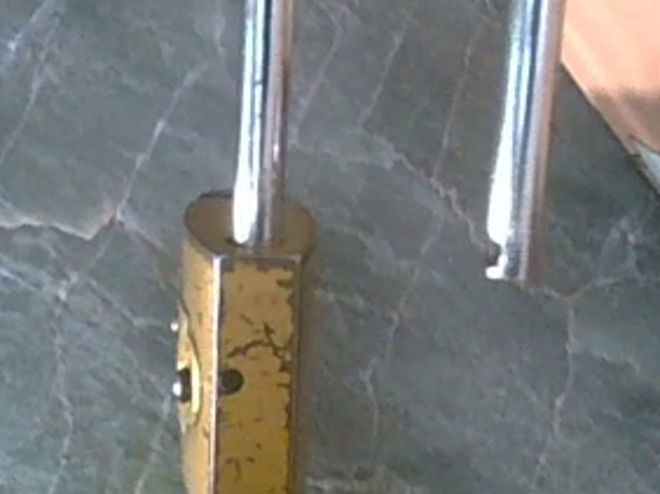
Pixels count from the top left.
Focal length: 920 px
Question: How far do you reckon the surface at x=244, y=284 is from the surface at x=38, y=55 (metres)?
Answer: ~0.052 metres

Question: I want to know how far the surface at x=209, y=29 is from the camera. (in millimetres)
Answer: ~115 millimetres

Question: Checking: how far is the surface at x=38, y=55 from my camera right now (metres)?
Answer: ~0.113 metres

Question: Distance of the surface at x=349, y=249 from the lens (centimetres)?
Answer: ~11.4 centimetres

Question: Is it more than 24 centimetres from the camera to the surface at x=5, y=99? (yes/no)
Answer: no

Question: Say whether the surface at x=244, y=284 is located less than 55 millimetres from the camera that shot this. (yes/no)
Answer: no

